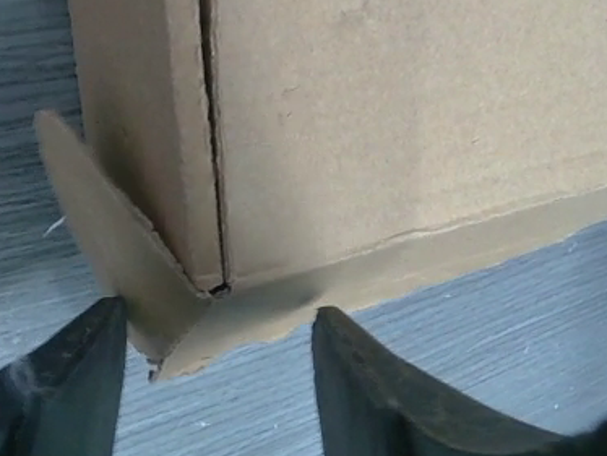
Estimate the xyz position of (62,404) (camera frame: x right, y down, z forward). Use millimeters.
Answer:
(-35, 25, 87)

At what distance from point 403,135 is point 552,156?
4.7 cm

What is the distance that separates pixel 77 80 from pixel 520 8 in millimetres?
98

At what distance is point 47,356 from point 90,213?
4.2cm

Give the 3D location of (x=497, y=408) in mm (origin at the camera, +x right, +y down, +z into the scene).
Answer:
(85, 80, 292)

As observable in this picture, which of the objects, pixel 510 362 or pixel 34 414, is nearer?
pixel 34 414

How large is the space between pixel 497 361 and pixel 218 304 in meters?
0.198

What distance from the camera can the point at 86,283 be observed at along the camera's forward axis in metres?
0.162

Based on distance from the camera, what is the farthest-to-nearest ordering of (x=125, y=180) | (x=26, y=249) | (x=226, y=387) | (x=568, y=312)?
(x=568, y=312) > (x=226, y=387) > (x=26, y=249) > (x=125, y=180)

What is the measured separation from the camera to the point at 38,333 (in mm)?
158

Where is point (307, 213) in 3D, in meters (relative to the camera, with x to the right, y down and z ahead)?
(0.000, -0.003, 0.117)

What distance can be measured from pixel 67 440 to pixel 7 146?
79 mm

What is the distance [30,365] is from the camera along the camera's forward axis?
9.7 centimetres

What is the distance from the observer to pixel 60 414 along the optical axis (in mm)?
86

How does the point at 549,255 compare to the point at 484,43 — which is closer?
the point at 484,43

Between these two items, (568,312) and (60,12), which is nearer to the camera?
(60,12)

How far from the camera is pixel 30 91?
140 mm

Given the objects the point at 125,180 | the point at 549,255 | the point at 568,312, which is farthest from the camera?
the point at 568,312

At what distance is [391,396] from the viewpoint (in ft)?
0.297

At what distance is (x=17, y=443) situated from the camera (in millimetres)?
69

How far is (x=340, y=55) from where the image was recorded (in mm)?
112

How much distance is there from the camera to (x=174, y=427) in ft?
0.634

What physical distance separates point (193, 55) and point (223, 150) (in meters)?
0.016
